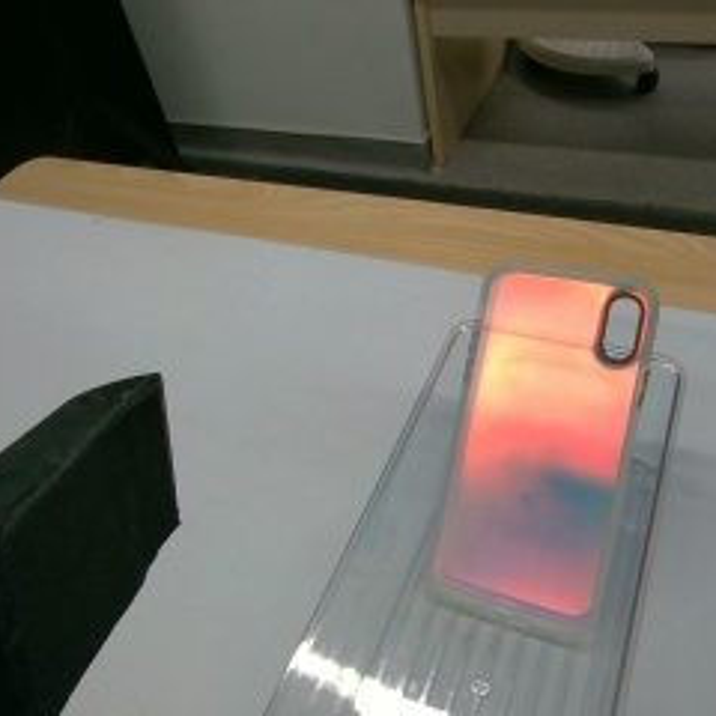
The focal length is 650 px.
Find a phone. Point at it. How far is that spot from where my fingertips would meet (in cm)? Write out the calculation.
Where the fingertips would meet: at (458, 395), depth: about 11.2 cm
Phone: at (529, 523), depth: about 26.9 cm
Forward = object depth - fingertip depth = 26.9 - 11.2 = 15.7 cm
Right of the fingertips: about 4.2 cm
Down from the fingertips: about 6.2 cm
Total distance = sqrt(forward^2 + right^2 + down^2) = sqrt(15.7^2 + 4.2^2 + 6.2^2) = 17.4 cm
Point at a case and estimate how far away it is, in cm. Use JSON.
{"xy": [410, 654], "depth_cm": 26.8}
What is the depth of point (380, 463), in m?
0.335
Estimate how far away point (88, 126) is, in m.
1.465
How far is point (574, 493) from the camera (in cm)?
26.4
